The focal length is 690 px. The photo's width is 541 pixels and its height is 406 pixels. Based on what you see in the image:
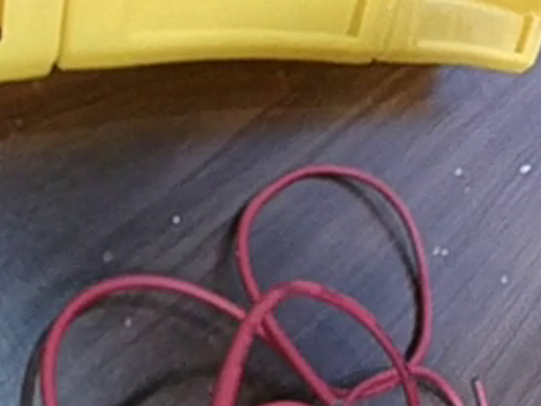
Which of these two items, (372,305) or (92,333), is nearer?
(92,333)

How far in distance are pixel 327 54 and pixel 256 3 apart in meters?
0.037

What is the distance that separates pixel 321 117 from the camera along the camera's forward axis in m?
0.254

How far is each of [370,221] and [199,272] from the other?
0.078 meters

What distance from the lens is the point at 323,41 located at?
216 millimetres

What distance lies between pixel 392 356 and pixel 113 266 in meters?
0.098

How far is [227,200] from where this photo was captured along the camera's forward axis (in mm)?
211

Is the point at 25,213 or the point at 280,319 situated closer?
the point at 25,213

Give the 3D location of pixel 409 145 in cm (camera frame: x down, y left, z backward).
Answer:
(-2.4, -5.7, -28.0)

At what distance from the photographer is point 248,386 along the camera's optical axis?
0.612 feet

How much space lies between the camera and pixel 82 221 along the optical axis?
0.178 metres

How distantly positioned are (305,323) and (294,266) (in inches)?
0.74

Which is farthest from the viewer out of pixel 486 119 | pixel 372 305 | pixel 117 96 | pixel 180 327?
pixel 486 119

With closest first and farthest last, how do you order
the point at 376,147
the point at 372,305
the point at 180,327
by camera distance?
the point at 180,327 → the point at 372,305 → the point at 376,147

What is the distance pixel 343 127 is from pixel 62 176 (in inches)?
4.57

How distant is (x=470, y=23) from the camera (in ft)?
0.891

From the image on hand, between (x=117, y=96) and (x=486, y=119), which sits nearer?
(x=117, y=96)

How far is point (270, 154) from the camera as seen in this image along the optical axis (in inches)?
9.07

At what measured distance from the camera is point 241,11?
19.1cm

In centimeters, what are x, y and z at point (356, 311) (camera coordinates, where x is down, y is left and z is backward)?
(3.4, -2.8, -21.9)

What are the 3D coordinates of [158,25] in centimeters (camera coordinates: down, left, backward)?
(-4.6, 2.8, -17.3)

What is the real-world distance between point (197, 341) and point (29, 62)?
3.38 inches

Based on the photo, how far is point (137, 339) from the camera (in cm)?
17.3
